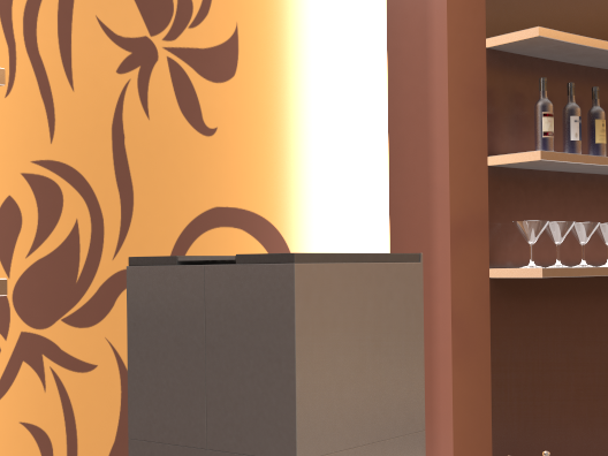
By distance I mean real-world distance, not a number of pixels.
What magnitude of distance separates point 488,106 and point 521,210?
0.43m

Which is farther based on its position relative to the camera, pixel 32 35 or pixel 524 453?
pixel 524 453

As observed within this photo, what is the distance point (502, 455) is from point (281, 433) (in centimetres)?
291

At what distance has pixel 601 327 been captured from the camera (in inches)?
165

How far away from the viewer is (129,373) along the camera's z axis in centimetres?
125

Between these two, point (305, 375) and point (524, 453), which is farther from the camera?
point (524, 453)

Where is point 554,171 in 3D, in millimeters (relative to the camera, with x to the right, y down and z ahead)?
(1005, -229, 4062)

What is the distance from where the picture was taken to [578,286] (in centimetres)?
412

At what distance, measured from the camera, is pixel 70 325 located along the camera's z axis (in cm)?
338

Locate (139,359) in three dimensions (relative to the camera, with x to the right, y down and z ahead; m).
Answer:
(-0.20, 0.16, 1.24)

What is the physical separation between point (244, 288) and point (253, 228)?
113 inches

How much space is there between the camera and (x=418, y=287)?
1.26 meters

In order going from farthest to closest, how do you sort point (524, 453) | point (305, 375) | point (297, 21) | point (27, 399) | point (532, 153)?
point (297, 21), point (524, 453), point (532, 153), point (27, 399), point (305, 375)

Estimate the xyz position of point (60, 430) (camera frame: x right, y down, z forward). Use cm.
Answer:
(-79, 66, 333)

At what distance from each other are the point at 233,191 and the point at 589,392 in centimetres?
167

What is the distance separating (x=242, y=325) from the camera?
1.13 m

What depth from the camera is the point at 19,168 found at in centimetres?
326

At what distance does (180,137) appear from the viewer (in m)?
3.74

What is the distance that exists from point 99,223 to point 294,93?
3.59ft

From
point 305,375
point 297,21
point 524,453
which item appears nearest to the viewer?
point 305,375

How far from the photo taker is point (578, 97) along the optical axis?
4.16 metres

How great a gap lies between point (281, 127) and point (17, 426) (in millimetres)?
1581
